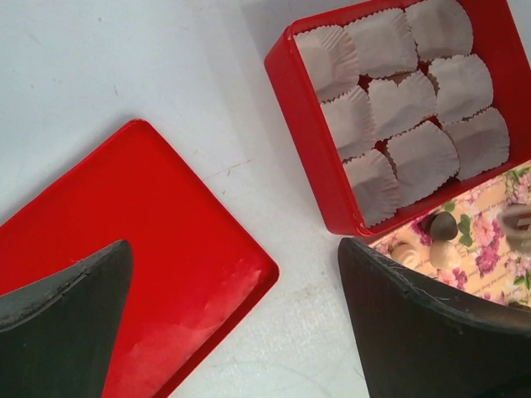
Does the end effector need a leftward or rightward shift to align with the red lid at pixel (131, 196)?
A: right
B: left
B: left
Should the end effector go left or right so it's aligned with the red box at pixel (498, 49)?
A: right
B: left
A: right
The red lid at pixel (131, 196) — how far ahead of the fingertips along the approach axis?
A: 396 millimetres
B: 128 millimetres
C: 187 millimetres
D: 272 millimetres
B: 128 millimetres
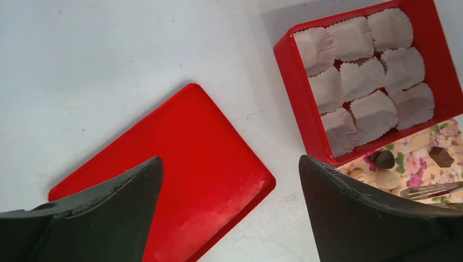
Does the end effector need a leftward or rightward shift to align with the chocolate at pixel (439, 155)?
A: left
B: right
B: right
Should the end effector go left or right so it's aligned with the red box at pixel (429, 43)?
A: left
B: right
B: right
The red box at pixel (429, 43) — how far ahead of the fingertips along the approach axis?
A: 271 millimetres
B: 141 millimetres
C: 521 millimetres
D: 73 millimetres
A: 271 millimetres
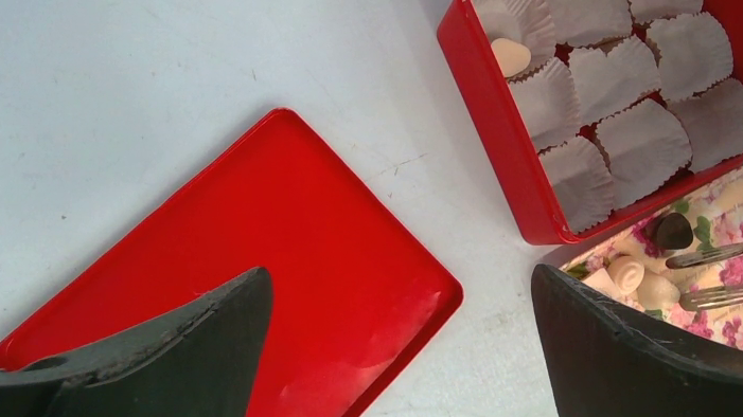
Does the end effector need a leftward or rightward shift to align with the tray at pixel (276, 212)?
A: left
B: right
A: left
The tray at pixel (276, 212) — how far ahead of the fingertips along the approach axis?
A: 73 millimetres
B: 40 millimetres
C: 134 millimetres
C: 134 millimetres
